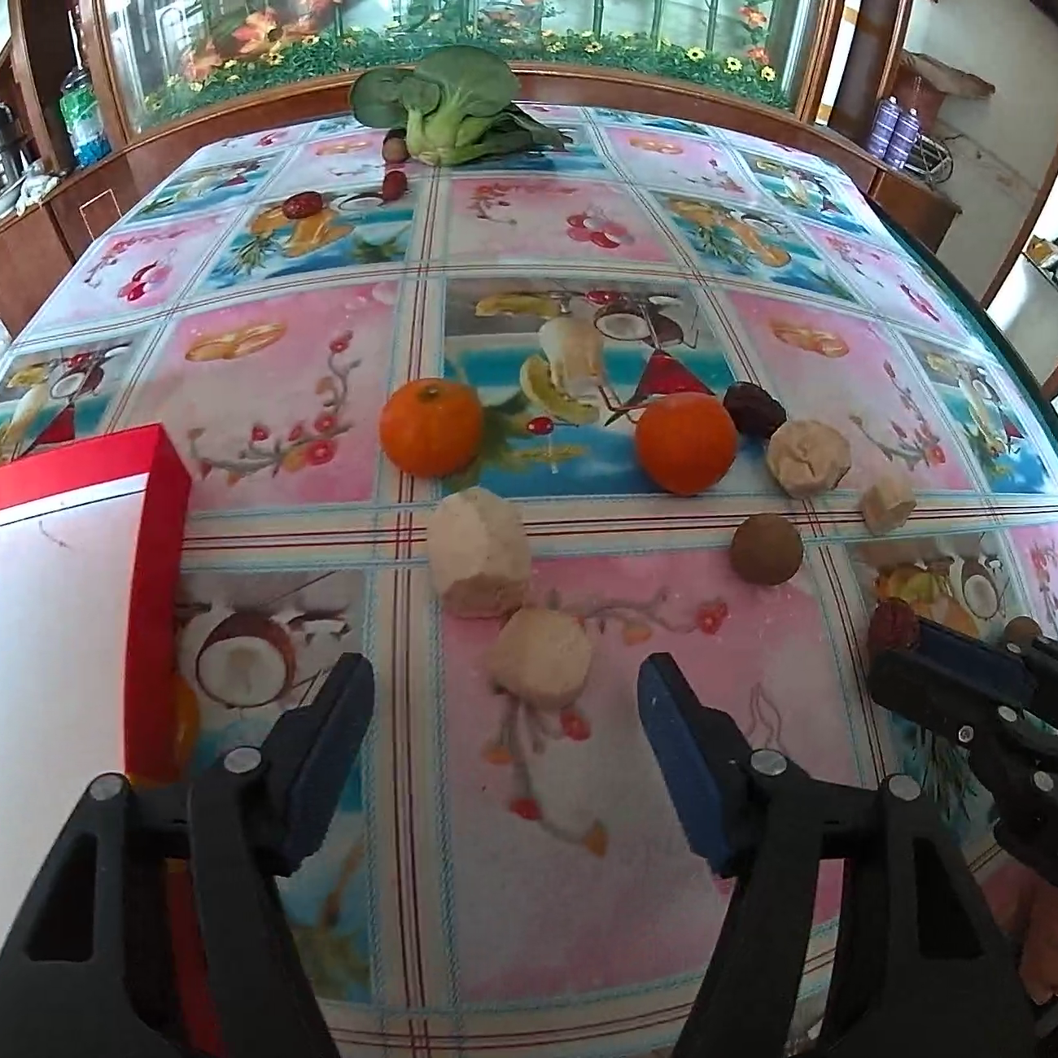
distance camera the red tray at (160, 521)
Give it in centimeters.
12.7
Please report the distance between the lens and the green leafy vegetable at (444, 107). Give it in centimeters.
25.7
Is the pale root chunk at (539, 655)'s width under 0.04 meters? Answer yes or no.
yes
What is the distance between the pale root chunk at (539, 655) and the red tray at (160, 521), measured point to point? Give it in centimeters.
11.9
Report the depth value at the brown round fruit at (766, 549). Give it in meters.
0.133
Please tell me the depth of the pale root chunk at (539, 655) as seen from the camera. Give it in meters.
0.121
